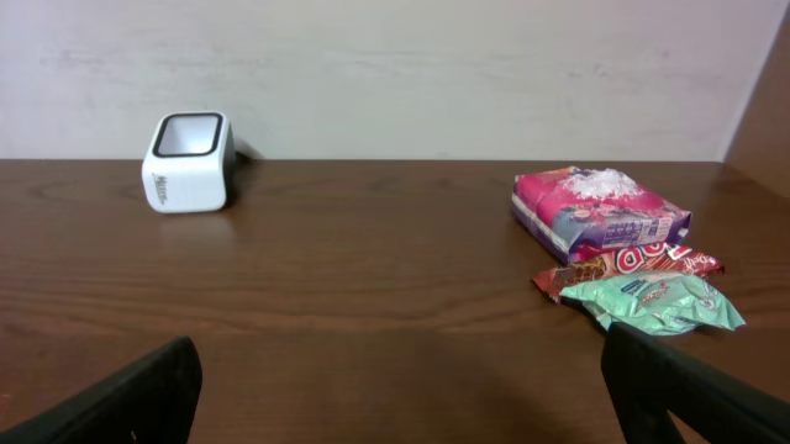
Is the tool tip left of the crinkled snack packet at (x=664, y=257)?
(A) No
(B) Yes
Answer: B
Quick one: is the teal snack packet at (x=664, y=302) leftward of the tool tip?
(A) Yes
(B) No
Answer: B
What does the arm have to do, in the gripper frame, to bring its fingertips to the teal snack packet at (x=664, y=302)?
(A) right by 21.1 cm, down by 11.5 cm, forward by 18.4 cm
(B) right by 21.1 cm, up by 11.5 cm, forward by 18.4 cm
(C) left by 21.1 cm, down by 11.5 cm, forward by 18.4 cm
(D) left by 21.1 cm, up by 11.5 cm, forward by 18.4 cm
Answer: A
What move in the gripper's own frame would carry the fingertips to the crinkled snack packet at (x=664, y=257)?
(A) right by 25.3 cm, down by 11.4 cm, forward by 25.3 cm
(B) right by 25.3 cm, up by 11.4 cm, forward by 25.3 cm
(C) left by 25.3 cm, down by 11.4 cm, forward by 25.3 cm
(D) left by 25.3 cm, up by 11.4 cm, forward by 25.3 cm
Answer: A
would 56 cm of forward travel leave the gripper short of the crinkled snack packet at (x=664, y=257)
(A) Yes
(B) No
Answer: B
